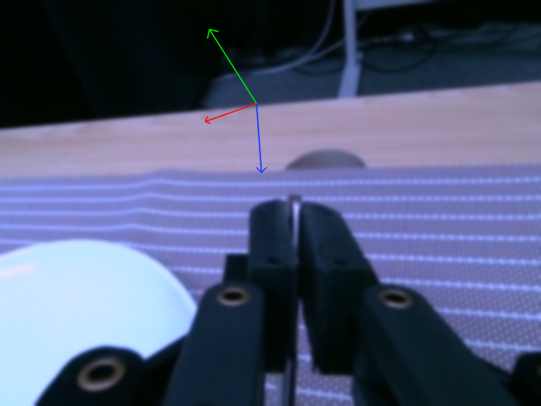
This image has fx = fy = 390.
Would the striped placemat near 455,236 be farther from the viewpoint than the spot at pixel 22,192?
nope
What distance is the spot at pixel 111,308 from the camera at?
around 17.8 centimeters
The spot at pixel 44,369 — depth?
around 16.5 centimeters
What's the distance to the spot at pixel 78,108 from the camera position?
around 128.5 centimeters
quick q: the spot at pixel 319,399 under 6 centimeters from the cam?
nope
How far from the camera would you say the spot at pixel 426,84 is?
around 144.2 centimeters
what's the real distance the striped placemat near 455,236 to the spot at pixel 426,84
around 142.1 centimeters
